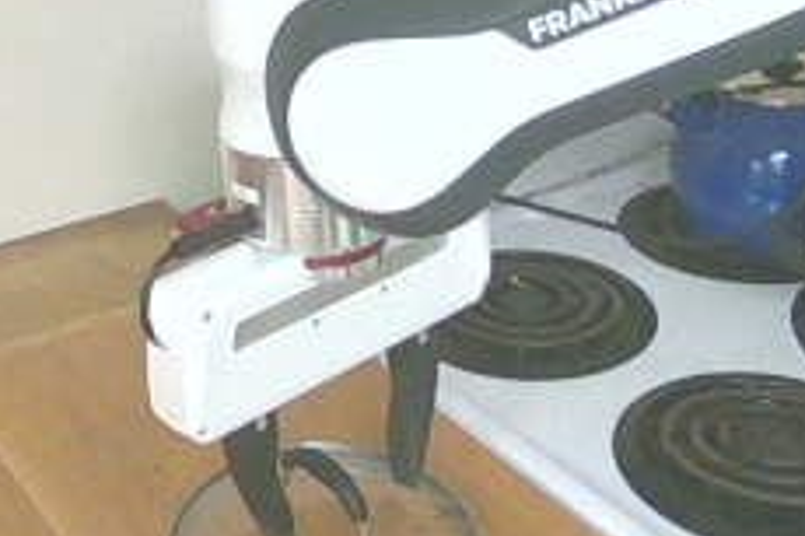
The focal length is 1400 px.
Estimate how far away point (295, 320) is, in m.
0.66
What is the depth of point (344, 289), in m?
0.68
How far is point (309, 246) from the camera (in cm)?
63.2
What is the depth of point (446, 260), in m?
0.71
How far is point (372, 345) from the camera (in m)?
0.69
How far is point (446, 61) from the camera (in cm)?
47.6
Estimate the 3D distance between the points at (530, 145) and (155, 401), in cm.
24.5
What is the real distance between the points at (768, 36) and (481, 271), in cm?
30.9
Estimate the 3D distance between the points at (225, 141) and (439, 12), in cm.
18.3
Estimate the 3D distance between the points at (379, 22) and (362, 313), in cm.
23.2
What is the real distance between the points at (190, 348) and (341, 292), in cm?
9.1
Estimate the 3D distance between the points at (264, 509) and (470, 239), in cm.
17.2
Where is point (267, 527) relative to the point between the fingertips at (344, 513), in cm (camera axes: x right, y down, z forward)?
-4.1, -0.1, -3.4
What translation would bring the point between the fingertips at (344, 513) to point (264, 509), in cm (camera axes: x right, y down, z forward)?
-4.2, -1.2, -4.2
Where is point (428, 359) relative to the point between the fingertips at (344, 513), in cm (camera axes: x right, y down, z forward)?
4.4, -8.2, -0.4
